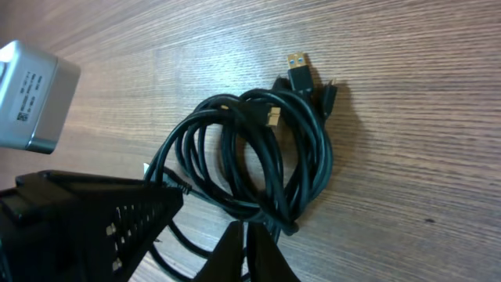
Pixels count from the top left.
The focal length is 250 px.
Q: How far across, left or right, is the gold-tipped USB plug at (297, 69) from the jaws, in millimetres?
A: right by 34 millimetres
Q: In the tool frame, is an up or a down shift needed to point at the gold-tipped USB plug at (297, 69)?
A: up
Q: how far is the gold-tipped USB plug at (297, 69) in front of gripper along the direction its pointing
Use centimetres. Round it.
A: 11 centimetres
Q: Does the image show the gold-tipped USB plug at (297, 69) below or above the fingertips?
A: above
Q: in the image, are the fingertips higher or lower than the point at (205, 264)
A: higher
